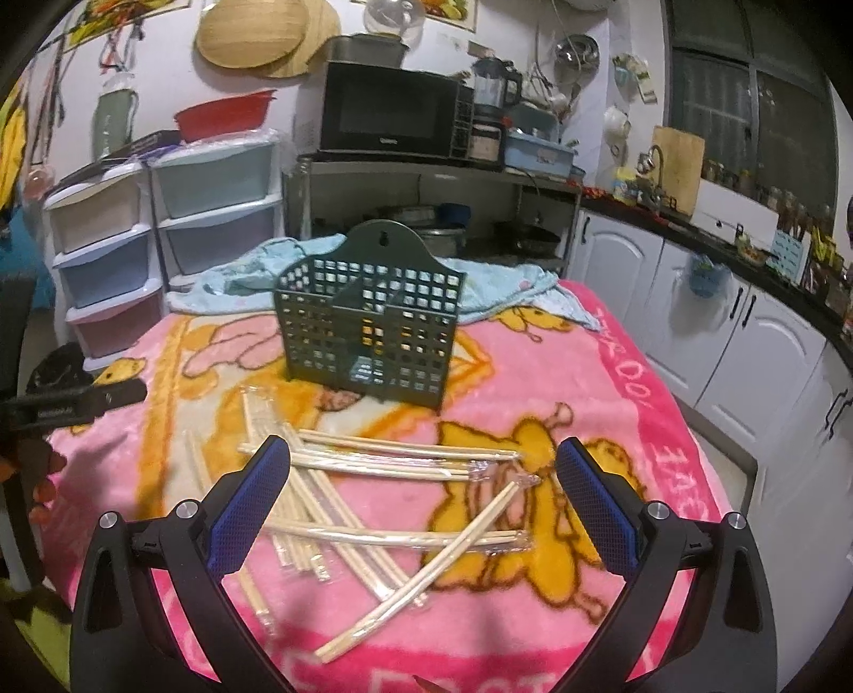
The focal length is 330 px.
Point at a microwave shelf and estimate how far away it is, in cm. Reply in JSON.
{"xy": [435, 166], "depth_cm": 83.1}
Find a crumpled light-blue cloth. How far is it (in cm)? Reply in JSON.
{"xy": [507, 288], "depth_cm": 55.5}
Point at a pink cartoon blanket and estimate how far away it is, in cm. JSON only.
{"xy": [629, 384], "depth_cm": 37.9}
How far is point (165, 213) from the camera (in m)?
0.576
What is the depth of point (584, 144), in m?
1.335
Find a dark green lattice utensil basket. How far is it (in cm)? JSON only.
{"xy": [368, 325], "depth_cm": 28.5}
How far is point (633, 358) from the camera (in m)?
0.431
